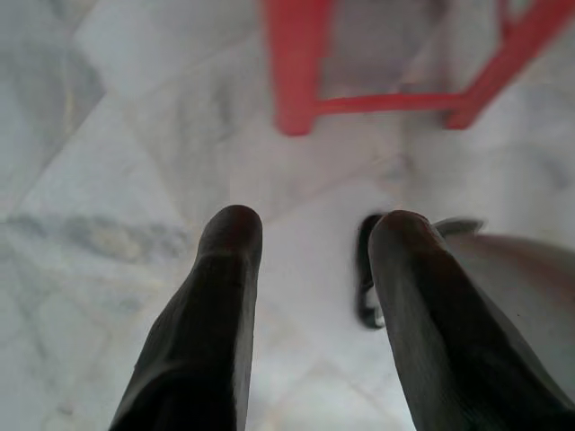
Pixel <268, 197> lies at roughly 64.7 cm from the camera.
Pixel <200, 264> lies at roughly 7.3 cm from the camera.
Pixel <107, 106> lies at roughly 67.3 cm from the camera.
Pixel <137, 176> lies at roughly 66.9 cm from the camera.
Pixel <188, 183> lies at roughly 65.9 cm from the camera.
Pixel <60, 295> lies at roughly 69.4 cm from the camera.
